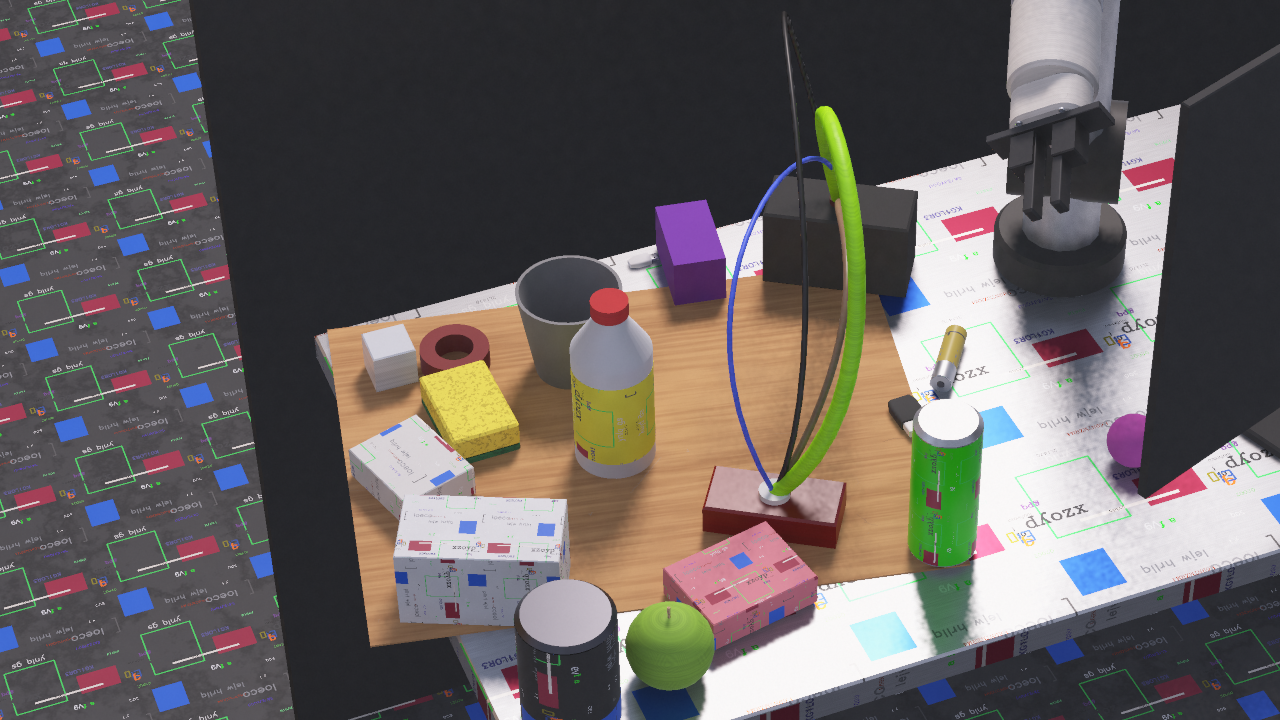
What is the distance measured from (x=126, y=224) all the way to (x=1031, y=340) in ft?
5.62

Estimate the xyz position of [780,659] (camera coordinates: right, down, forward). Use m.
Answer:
(0.105, 0.224, 2.346)

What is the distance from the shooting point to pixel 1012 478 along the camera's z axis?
8.150 feet

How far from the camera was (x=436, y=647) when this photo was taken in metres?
3.34

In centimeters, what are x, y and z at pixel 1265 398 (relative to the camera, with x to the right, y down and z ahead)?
(47.5, 2.9, 238.1)

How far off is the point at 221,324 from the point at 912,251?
141.1 cm

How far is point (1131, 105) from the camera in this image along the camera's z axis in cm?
321.8

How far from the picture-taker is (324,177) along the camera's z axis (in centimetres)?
289.1

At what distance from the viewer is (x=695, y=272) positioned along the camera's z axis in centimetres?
262.9

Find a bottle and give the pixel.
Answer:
(612, 390)

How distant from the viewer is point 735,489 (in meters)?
2.44

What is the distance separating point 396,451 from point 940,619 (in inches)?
17.76

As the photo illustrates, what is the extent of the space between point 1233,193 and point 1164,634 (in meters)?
1.31

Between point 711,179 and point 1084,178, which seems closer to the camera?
point 1084,178

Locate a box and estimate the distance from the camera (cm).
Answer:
[476, 556], 233.2 cm

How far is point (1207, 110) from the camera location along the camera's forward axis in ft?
6.92

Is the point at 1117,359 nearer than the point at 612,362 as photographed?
No

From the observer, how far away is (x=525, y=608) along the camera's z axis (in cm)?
224.0

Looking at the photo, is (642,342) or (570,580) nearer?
(570,580)
